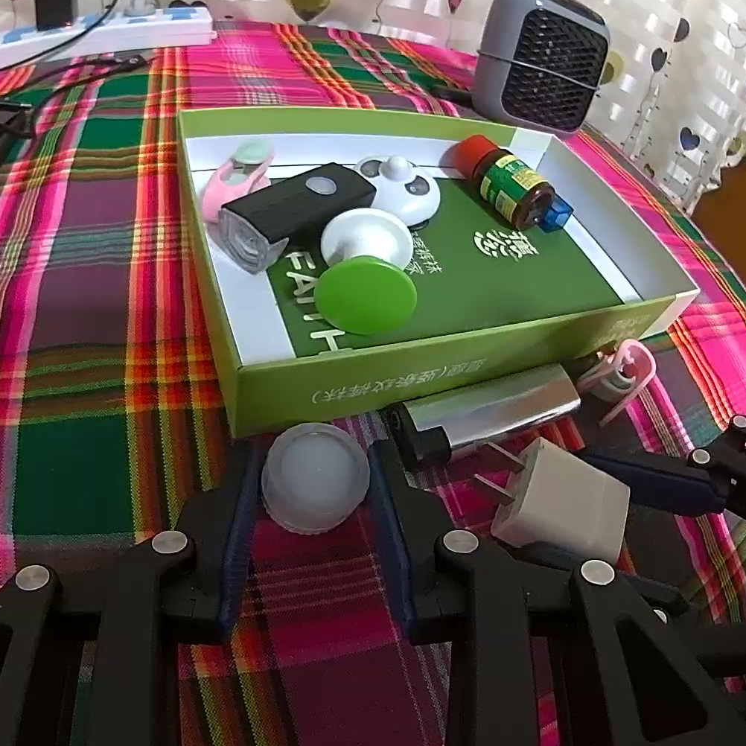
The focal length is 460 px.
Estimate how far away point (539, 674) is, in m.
0.095
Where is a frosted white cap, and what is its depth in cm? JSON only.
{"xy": [316, 470], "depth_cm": 11.2}
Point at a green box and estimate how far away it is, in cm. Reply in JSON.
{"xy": [274, 389], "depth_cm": 11.3}
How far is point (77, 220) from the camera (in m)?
0.180
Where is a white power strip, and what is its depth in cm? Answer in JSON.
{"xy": [170, 27], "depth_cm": 33.2}
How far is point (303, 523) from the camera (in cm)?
11.1
